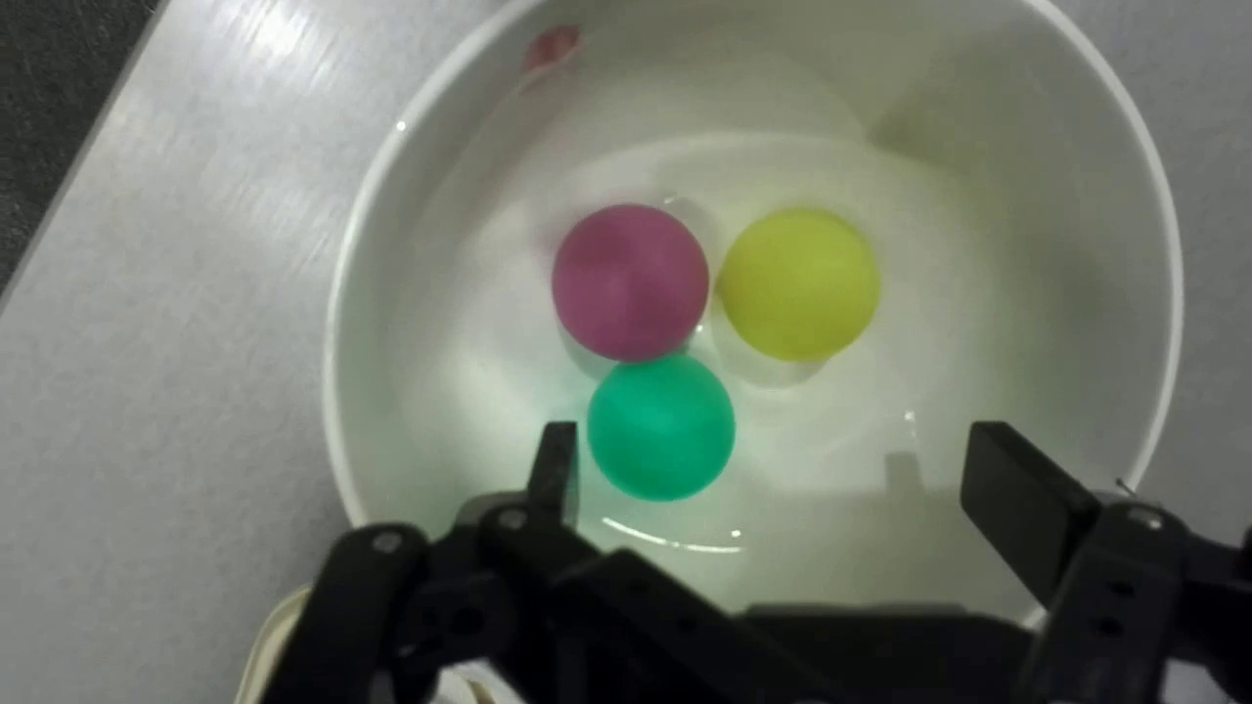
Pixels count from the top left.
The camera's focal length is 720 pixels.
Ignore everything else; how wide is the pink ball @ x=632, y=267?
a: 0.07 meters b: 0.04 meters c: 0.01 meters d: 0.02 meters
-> b
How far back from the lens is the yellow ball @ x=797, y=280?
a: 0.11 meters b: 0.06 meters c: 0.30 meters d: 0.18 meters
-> d
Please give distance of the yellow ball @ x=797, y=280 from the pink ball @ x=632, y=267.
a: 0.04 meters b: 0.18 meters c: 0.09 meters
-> a
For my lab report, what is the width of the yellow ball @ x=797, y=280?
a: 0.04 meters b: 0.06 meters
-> a
